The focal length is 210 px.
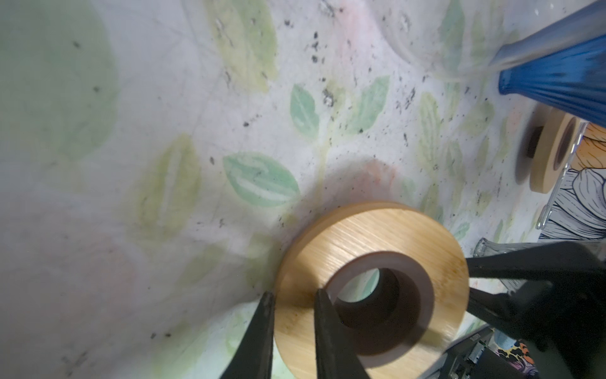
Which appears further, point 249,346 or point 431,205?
point 431,205

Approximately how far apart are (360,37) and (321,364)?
127 millimetres

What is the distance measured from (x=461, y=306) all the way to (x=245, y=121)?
0.14 meters

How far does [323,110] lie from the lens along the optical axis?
3.82 inches

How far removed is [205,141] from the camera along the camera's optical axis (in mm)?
75

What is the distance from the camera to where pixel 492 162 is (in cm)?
22.2

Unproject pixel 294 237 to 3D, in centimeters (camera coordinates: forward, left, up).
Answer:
(10.6, 0.0, -2.6)

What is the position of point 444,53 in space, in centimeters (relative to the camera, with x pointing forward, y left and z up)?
(13.5, -9.5, 7.6)

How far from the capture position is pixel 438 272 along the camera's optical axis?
0.340 feet

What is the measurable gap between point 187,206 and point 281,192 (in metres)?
0.04

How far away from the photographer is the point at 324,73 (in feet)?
0.30

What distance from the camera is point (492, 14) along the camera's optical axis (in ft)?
0.50

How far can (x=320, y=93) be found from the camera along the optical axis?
94 mm

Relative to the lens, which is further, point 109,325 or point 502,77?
point 502,77

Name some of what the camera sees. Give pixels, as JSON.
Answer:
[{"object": "wooden ring", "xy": [370, 237]}]

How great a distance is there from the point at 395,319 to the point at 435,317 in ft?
0.06

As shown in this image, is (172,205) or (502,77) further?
(502,77)

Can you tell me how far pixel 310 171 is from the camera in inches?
3.99
